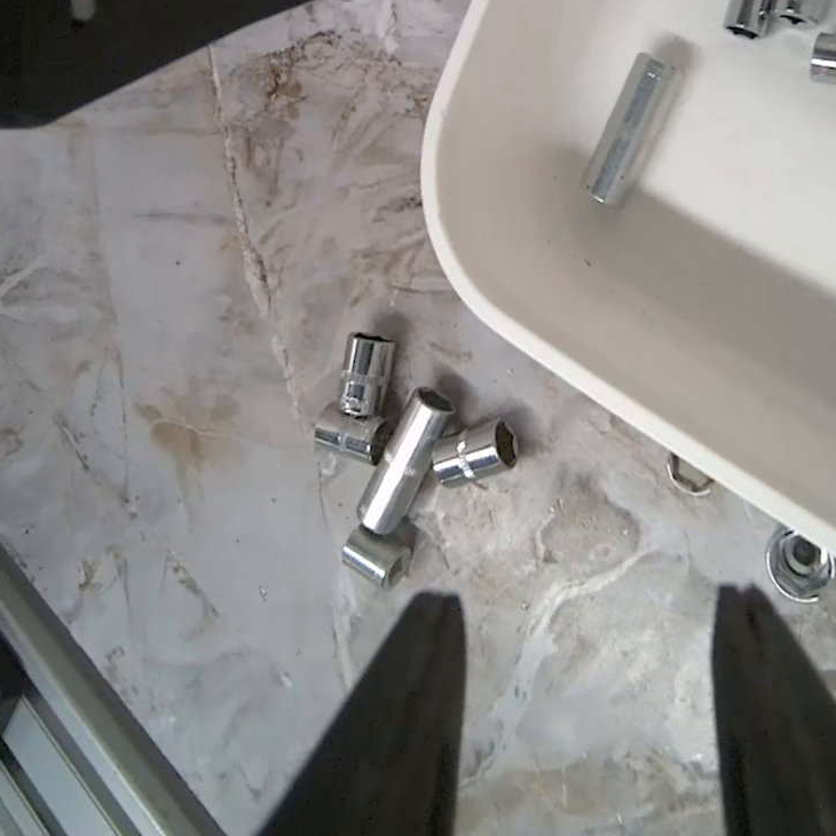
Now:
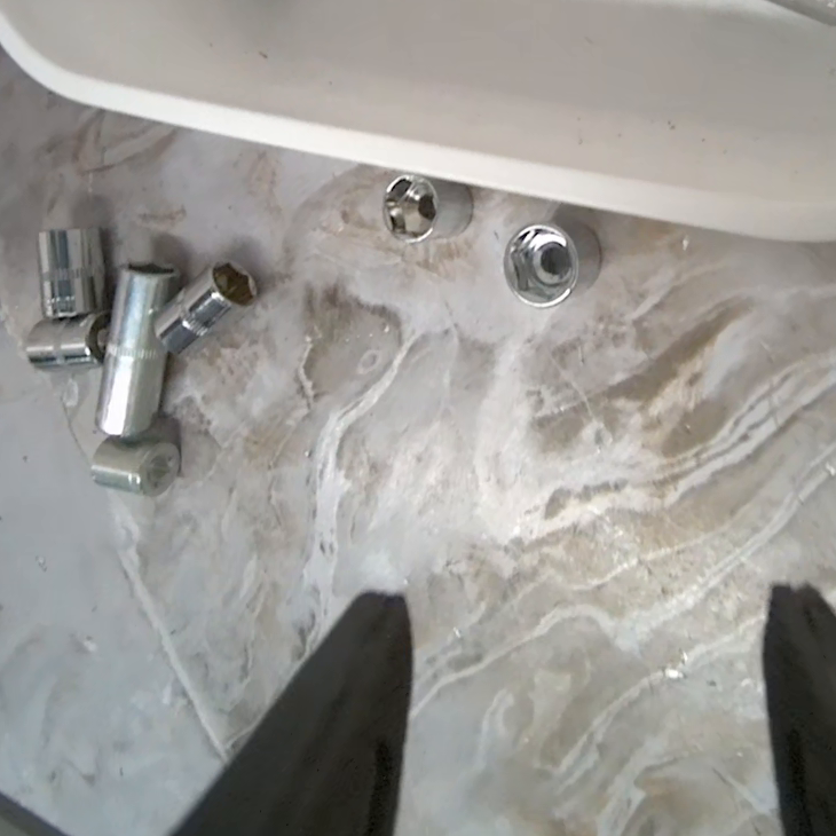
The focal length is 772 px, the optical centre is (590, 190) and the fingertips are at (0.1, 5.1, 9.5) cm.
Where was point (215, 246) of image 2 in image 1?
[491, 398]
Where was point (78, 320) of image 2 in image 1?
[362, 420]
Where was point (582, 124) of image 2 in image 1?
out of view
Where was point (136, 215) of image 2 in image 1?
[427, 342]
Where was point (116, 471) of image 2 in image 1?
[362, 559]
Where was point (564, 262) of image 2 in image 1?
[810, 557]
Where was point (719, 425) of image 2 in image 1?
out of view
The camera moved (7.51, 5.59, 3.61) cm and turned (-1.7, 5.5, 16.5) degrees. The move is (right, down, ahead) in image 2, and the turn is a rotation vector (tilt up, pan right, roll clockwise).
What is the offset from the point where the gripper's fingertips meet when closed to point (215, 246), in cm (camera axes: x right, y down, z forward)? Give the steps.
Match in image 1: (491, 398)
Lens distortion: small
With the camera's turn undone = (491, 398) rotated by (1.7, -5.5, -16.5) degrees = (477, 407)
Disparity in x = 477 - 215 = 262 px
Pixels from centre = 477 - 590 = -113 px
Depth = (focal length × move right - pixels from centre × move ahead) / disparity = (772 × 7.51 - (-113) × 3.61) / 262 = (5797.72 - (-407.93)) / 262 = 6205.65 / 262 = 23.7 cm
Right of the camera = (x - centre x) × depth / focal length = (215 - 590) × 23.7 / 772 = -11.5 cm
Down from the camera = (y - centre y) × depth / focal length = (246 - 190) × 23.7 / 772 = 1.7 cm
From the fingertips = (right, down, depth) - fingertips = (-11.5, 1.7, 23.7) - (0.1, 5.1, 9.5) = (-11.6, -3.4, 14.2) cm
Between the fingers? no
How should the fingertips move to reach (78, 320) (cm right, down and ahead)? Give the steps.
Match in image 1: (362, 420)
Lens distortion: small
With the camera's turn undone = (362, 420) rotated by (1.7, -5.5, -16.5) degrees = (357, 469)
Disparity in x = 357 - 78 = 279 px
Pixels from centre = 357 - 590 = -233 px
Depth = (focal length × move right - pixels from centre × move ahead) / disparity = (772 × 7.51 - (-233) × 3.61) / 279 = (5797.72 - (-841.13)) / 279 = 6638.85 / 279 = 23.8 cm
Right of the camera ≈ -15.8 cm
Down from the camera ≈ 3.7 cm
From the fingertips = (right, down, depth) - fingertips = (-15.8, 3.7, 23.8) - (0.1, 5.1, 9.5) = (-15.9, -1.4, 14.3) cm
Between the fingers? no
